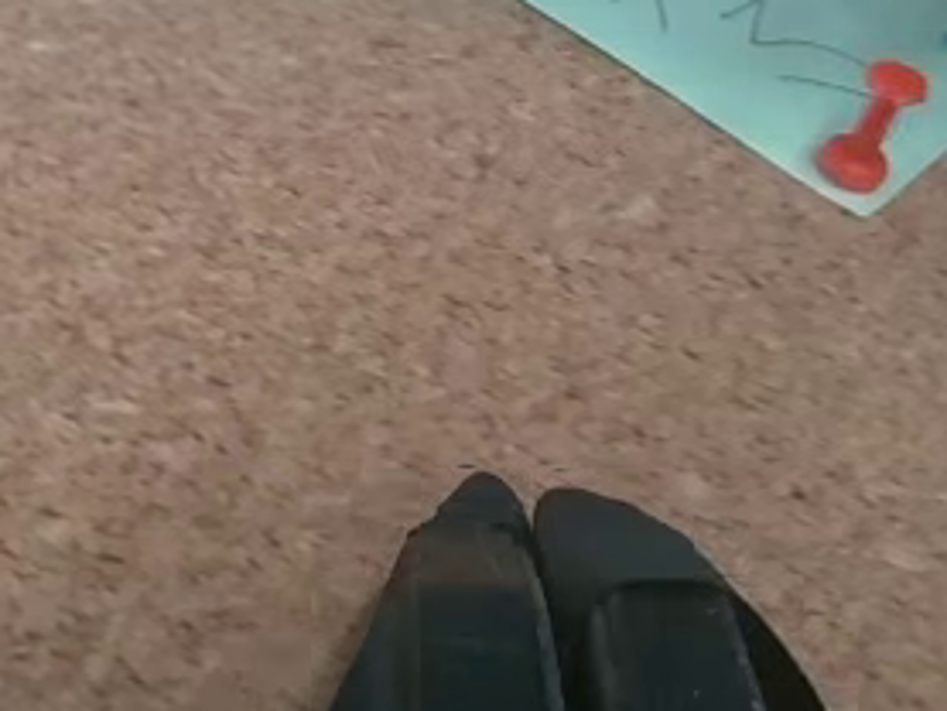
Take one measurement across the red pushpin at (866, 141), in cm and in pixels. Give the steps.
Physical size ≈ 1.5 cm
Endpoints: (837, 187), (914, 70)
Size in pixels = √((914 - 837)² + (187 - 70)²) = 140 px
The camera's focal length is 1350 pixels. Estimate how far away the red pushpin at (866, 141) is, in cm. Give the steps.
Distance from the camera = focal length × physical size / size in pixels = 1350 × 1.5 / 140 = 14.5 cm
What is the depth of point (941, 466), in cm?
12.3
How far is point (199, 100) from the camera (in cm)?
14.0
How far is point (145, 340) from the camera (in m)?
0.118
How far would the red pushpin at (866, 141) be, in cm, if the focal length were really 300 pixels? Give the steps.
Distance from the camera = focal length × physical size / size in pixels = 300 × 1.5 / 140 = 3.2 cm
